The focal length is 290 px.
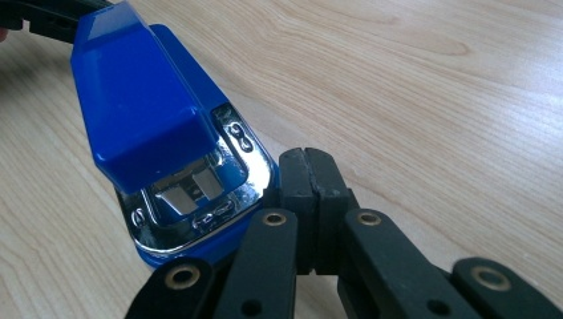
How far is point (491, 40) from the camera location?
0.14 m

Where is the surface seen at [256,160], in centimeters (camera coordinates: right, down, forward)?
(-0.7, 0.0, 9.0)

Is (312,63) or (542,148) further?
(312,63)

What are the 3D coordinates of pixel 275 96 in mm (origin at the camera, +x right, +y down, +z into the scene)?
(-2, -30, 138)

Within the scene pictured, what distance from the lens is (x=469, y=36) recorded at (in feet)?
0.48

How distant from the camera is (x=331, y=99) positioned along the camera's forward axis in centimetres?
13.4

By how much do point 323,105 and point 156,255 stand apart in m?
0.09

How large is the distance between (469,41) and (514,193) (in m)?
0.08

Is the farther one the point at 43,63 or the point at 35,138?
the point at 43,63

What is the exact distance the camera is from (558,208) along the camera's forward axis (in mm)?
100

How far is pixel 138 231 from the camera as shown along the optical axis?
9.4cm

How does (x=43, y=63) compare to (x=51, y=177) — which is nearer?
(x=51, y=177)

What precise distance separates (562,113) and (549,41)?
4.7cm

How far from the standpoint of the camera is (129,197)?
0.10 meters

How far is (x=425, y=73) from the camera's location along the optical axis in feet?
0.45

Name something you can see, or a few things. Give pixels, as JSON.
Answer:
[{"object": "stapler", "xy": [160, 133]}]

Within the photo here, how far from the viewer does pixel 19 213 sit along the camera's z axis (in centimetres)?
11.9
